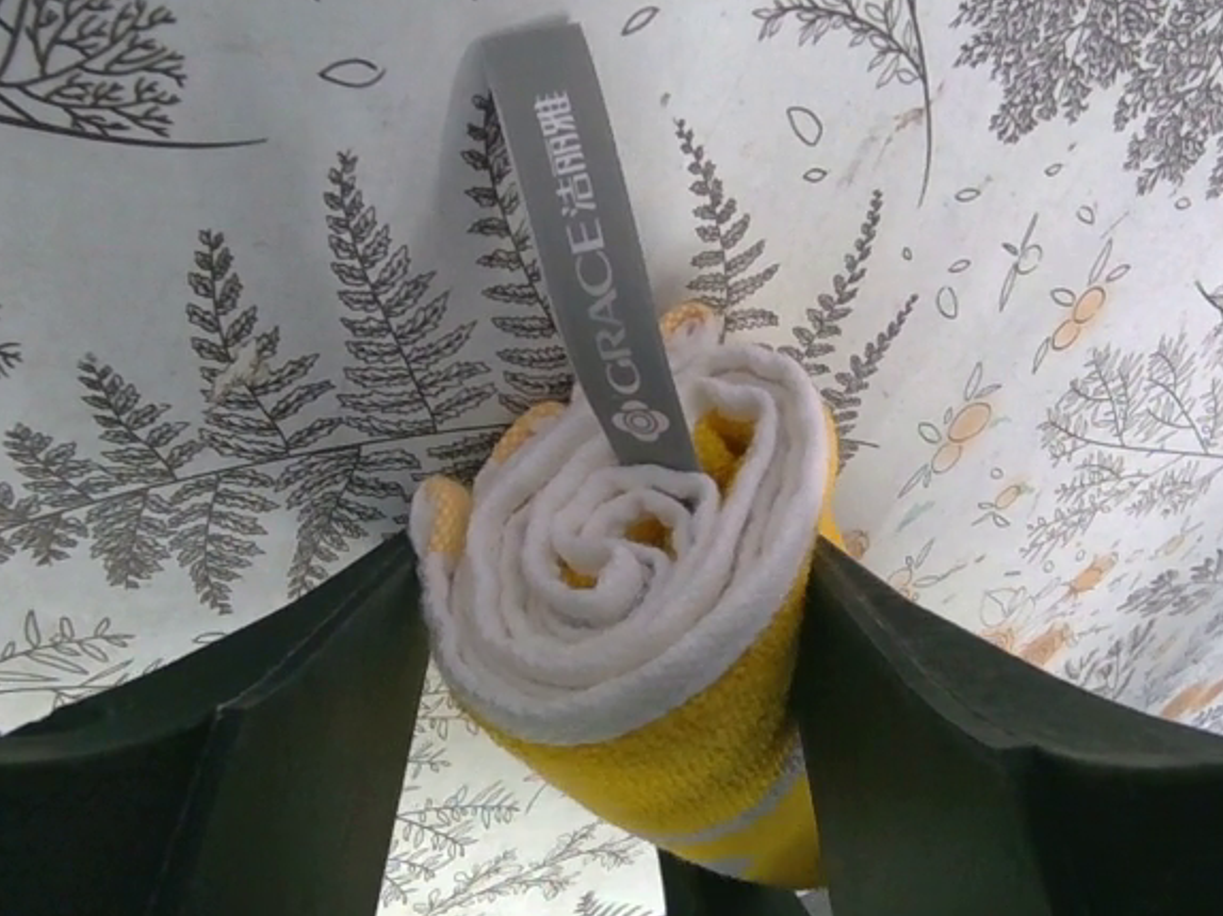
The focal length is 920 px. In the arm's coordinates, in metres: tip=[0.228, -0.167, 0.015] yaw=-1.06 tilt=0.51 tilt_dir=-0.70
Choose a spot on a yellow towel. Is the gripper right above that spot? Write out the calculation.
Yellow towel: pixel (614, 576)
Going straight down, the gripper lands at: (605, 544)
Offset right in the picture ≈ -0.009 m
Offset up in the picture ≈ 0.017 m (measured in the arm's xy plane; from this camera angle, the point appears below the landing spot)
Picture right, in the arm's axes = (cos(yaw), sin(yaw)) = (cos(-1.06), sin(-1.06)) = (0.489, -0.872)
Picture up, in the arm's axes = (-sin(yaw), cos(yaw)) = (0.872, 0.489)
Move = offset right · picture right + offset up · picture up = -0.009 · (0.489, -0.872) + 0.017 · (0.872, 0.489) = (0.010, 0.016) m
New position = tip + move = (0.228, -0.167) + (0.010, 0.016) = (0.238, -0.151) m
Distance to move = √(0.010² + 0.016²) = 0.019 m
Lined up (within 0.02 m)? 0.019 < 0.02, so yes
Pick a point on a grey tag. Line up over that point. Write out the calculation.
Grey tag: pixel (540, 62)
Going straight down, the gripper lands at: (605, 544)
Offset right in the picture ≈ -0.002 m
Offset up in the picture ≈ 0.074 m
Picture right, in the arm's axes = (cos(yaw), sin(yaw)) = (cos(-1.06), sin(-1.06)) = (0.489, -0.872)
Picture up, in the arm's axes = (-sin(yaw), cos(yaw)) = (0.872, 0.489)
Move = offset right · picture right + offset up · picture up = -0.002 · (0.489, -0.872) + 0.074 · (0.872, 0.489) = (0.064, 0.038) m
New position = tip + move = (0.228, -0.167) + (0.064, 0.038) = (0.292, -0.129) m
Distance to move = √(0.064² + 0.038²) = 0.074 m
Lined up to begin with (within 0.02 m)? 0.074 ≥ 0.02, so no
